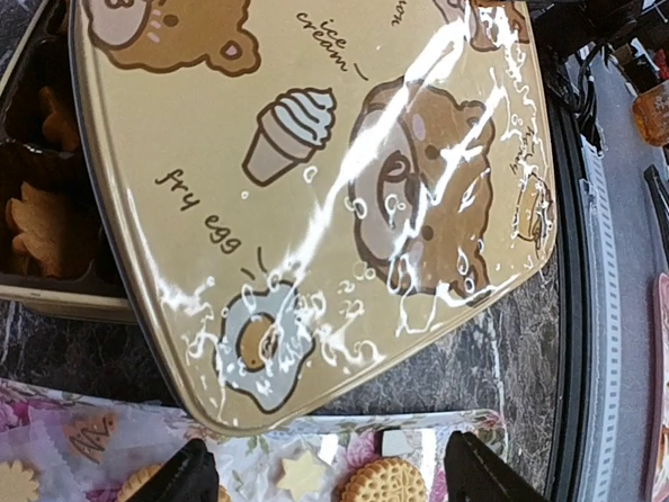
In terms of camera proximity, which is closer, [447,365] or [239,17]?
[239,17]

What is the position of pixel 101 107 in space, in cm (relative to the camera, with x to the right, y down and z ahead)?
(-5.8, -3.6, 8.0)

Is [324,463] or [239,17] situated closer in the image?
[239,17]

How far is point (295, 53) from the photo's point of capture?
4.14 inches

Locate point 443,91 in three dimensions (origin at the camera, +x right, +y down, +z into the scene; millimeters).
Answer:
(41, -59, 132)

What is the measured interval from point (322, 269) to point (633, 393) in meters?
0.41

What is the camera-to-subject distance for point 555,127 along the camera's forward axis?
1.121ft

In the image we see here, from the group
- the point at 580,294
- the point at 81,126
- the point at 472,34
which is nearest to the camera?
the point at 81,126

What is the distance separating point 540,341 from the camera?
250mm

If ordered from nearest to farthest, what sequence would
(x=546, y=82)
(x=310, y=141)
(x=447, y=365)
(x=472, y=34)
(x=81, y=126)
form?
(x=81, y=126) → (x=310, y=141) → (x=472, y=34) → (x=447, y=365) → (x=546, y=82)

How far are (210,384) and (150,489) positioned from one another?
0.03 meters

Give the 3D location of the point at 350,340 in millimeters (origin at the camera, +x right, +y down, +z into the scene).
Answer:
(5, 28, 117)

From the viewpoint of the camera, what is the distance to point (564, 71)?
1.261ft

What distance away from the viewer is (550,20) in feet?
1.15

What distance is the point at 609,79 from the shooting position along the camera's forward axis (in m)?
0.52

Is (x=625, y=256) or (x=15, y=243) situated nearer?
(x=15, y=243)

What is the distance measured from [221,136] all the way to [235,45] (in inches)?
1.10

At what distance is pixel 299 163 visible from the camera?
0.11 metres

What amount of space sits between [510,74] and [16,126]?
0.642 feet

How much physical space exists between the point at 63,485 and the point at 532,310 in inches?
11.56

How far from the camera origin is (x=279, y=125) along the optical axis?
4.10 inches

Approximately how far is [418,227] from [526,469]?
214 mm

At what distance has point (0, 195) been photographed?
92mm
